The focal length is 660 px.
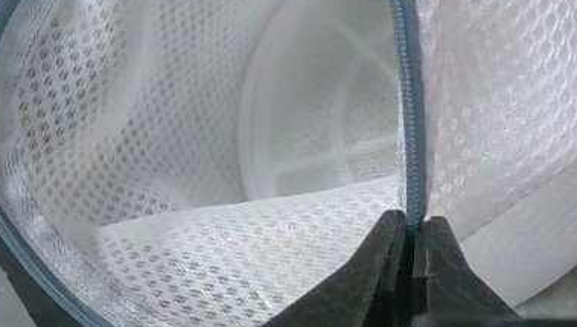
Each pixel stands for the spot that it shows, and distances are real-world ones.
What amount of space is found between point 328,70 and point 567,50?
0.11 metres

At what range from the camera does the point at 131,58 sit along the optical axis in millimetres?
203

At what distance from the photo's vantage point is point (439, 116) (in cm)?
13.6

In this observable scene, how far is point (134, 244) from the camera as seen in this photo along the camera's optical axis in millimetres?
187

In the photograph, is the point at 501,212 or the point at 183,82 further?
the point at 183,82

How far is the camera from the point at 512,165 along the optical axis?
146 mm

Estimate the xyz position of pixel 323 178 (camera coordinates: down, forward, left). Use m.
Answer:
(0.006, 0.247, -0.014)

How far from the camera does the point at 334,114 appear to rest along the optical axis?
0.815 ft

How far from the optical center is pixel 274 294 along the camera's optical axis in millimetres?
172

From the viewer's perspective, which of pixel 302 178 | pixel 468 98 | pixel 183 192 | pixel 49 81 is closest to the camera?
pixel 468 98

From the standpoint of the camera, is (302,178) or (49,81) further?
(302,178)

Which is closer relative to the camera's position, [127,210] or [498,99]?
[498,99]

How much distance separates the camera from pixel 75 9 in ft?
0.64

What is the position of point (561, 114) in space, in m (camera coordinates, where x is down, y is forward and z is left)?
(-0.012, 0.149, -0.065)

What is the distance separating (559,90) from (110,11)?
0.406 ft

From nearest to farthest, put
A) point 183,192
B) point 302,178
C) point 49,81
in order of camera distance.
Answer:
point 49,81 → point 183,192 → point 302,178

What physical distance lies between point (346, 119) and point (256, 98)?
1.36 inches

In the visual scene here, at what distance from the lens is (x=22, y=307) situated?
398 millimetres

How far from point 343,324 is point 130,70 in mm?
138

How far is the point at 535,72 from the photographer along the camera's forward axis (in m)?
0.14

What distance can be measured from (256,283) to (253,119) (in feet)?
0.26

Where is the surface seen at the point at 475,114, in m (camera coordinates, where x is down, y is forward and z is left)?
(-0.011, 0.142, -0.041)

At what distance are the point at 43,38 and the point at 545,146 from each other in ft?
0.44
